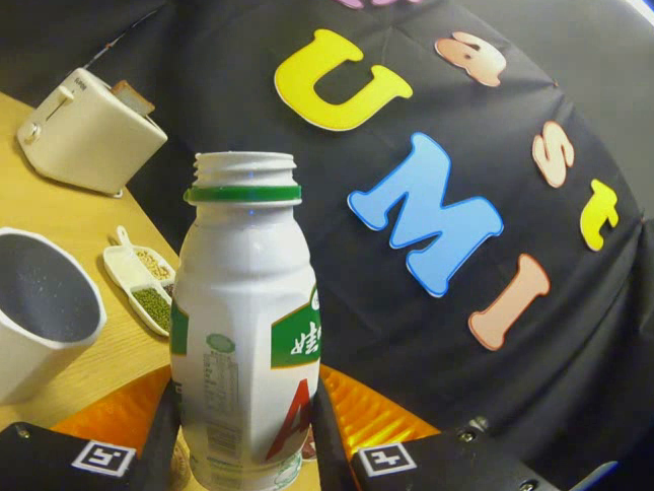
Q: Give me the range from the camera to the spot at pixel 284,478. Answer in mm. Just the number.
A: 121
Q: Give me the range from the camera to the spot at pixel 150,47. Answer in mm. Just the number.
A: 790
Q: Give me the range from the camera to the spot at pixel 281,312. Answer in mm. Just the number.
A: 97
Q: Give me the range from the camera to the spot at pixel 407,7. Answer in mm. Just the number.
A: 811
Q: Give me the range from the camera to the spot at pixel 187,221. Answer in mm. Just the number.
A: 766
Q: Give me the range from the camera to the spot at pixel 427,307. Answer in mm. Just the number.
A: 777
